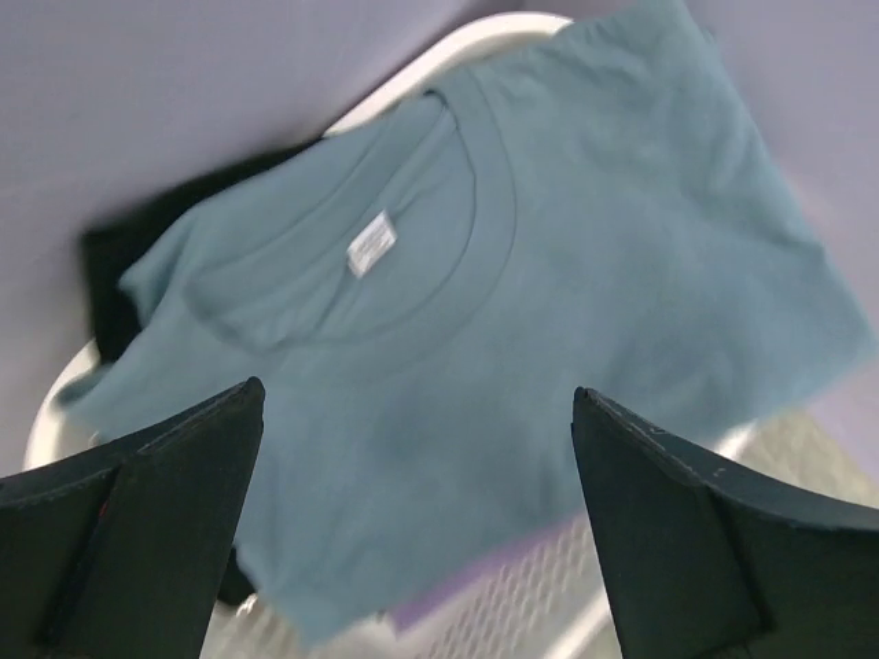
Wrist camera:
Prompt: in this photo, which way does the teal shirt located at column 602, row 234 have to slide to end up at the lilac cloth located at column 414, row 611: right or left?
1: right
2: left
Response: 2

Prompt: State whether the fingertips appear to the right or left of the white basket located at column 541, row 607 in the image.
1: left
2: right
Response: 1

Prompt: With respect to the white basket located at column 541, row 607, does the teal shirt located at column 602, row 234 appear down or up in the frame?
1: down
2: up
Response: 2

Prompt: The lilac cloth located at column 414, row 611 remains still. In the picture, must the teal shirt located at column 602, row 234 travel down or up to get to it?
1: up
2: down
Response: 2

